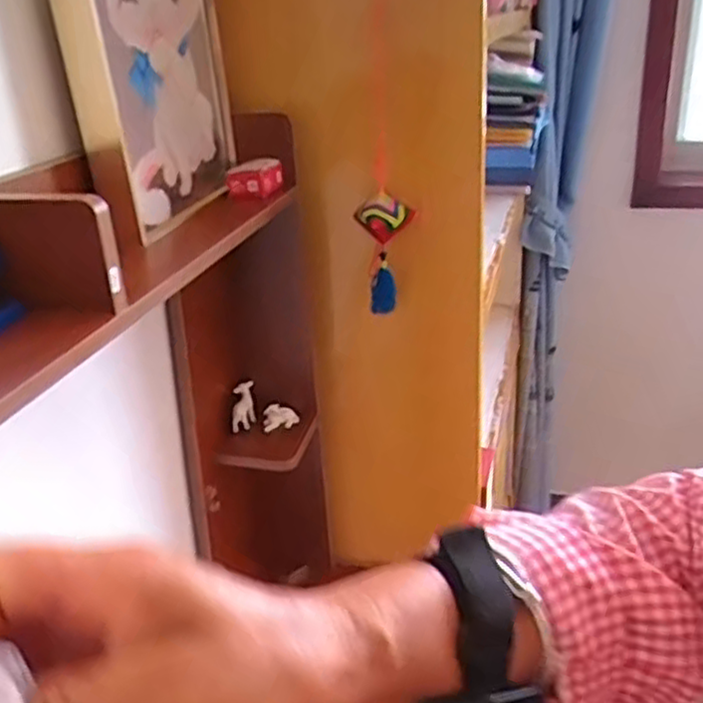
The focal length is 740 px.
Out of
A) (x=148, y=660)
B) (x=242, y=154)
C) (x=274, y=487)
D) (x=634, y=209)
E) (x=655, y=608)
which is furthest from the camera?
(x=634, y=209)

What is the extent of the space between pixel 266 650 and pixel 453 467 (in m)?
0.738

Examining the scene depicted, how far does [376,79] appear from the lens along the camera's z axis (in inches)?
30.67

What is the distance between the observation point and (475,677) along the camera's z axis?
0.870ft

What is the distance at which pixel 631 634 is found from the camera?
0.303 metres

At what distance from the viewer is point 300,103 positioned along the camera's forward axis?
86.5 cm

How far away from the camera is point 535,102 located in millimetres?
1197

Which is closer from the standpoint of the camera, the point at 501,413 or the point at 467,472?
the point at 467,472

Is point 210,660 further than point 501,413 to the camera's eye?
No

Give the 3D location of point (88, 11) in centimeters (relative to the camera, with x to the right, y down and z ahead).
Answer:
(-18.6, -24.0, 52.1)

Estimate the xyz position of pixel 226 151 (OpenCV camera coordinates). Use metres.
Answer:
(-0.128, -0.204, 0.754)

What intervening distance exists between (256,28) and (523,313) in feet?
3.215

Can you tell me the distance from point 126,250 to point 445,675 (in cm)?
44.4

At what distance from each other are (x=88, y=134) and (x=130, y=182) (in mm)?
46

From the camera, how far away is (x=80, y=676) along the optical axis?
0.203 metres

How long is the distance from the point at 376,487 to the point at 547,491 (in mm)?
1129

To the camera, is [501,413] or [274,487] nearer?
[274,487]

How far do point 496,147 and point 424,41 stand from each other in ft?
1.885

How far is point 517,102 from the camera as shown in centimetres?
121.0

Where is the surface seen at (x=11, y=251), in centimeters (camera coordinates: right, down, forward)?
(-21.3, -6.3, 46.1)

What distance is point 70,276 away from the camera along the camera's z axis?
459mm

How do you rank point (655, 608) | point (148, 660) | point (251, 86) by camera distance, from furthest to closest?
point (251, 86)
point (655, 608)
point (148, 660)

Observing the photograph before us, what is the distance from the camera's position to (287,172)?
30.09 inches
